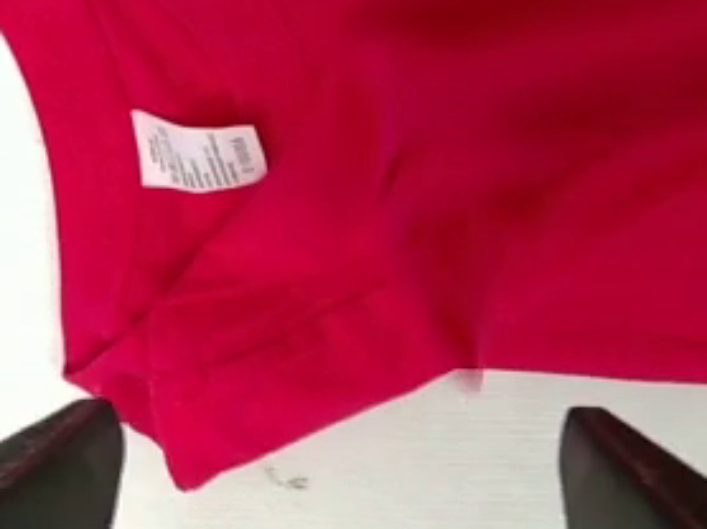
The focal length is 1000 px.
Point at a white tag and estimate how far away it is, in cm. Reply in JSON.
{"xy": [192, 161], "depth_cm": 30.5}
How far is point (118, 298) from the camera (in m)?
0.333
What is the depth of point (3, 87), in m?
0.295
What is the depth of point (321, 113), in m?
0.286
